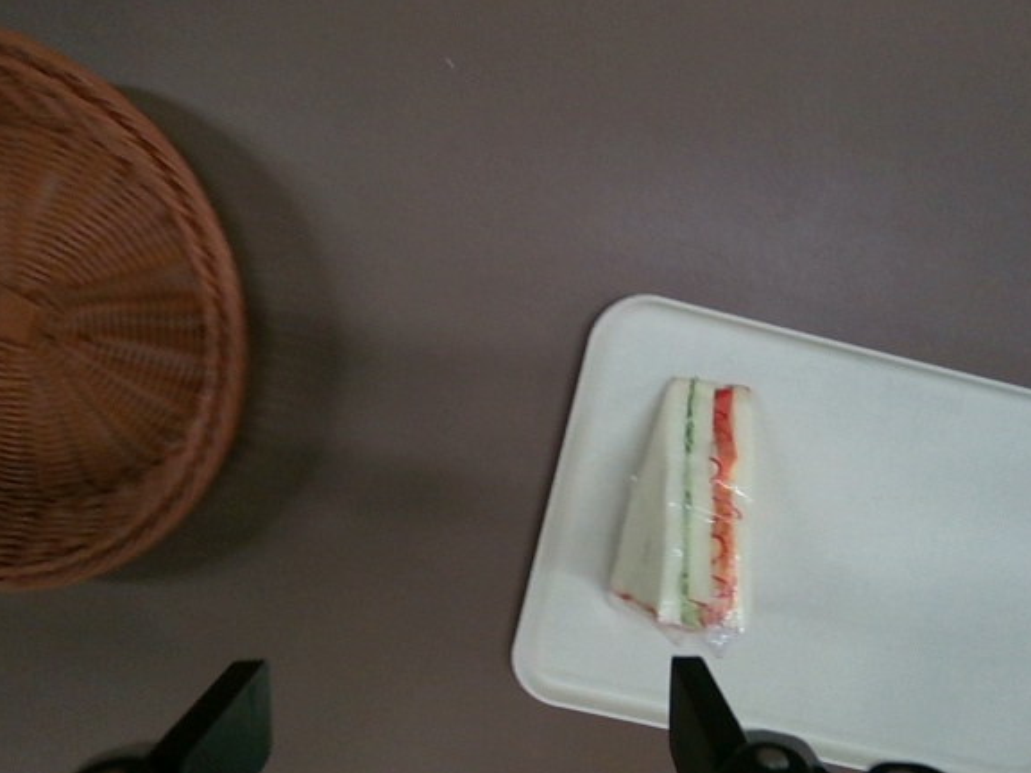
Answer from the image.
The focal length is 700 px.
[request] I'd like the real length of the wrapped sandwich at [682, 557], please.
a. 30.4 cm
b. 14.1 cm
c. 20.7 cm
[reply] b. 14.1 cm
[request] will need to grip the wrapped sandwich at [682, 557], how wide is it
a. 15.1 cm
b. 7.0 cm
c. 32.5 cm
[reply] b. 7.0 cm
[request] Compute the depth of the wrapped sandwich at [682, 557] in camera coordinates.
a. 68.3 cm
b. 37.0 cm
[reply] b. 37.0 cm
